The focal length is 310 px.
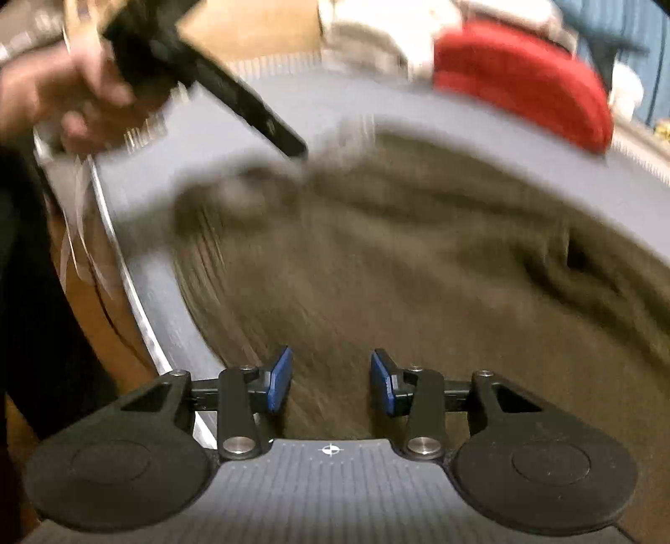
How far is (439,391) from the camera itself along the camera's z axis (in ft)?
0.269

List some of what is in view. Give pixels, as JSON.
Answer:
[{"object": "waistband", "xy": [268, 179]}, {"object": "pants", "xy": [398, 272]}]

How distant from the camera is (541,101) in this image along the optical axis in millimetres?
618

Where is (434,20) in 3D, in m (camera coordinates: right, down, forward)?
(0.329, -0.866, 0.731)

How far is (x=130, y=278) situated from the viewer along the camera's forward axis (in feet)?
0.873

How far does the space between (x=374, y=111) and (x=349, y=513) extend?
2.430ft

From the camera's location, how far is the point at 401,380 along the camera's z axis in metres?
0.096

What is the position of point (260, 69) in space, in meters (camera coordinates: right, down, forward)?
(-0.299, -0.864, 1.044)

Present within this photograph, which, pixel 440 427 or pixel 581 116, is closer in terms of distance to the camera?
pixel 440 427

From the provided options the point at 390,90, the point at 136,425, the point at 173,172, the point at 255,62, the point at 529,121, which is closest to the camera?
the point at 136,425

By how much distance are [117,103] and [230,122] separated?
0.484m

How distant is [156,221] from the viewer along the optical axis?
0.333 metres

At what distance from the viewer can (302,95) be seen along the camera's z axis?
2.410ft

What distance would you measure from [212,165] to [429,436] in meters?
0.473

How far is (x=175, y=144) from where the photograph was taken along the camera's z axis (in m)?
0.518

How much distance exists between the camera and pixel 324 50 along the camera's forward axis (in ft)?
3.530

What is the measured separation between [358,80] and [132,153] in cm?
77.2

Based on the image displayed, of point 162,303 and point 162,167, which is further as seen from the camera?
point 162,167
